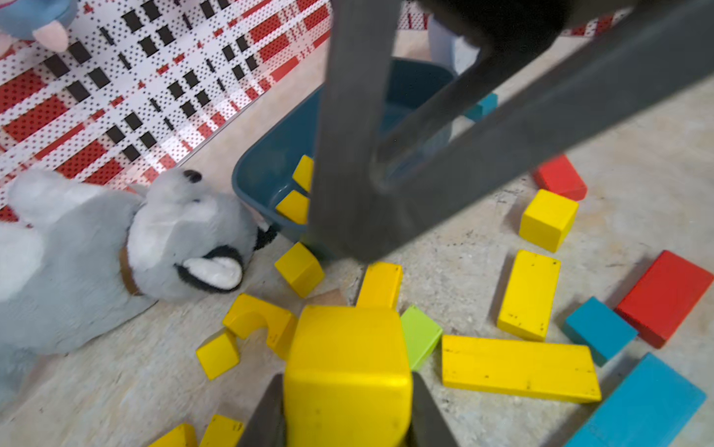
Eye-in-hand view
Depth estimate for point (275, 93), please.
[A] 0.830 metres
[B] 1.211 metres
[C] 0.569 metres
C

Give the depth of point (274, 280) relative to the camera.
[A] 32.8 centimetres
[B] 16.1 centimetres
A

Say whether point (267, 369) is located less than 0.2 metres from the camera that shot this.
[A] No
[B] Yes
A

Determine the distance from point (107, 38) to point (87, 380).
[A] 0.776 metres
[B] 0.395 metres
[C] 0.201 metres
B

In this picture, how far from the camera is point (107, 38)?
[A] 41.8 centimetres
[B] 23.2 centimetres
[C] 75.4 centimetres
A

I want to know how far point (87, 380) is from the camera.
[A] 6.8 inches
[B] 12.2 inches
B

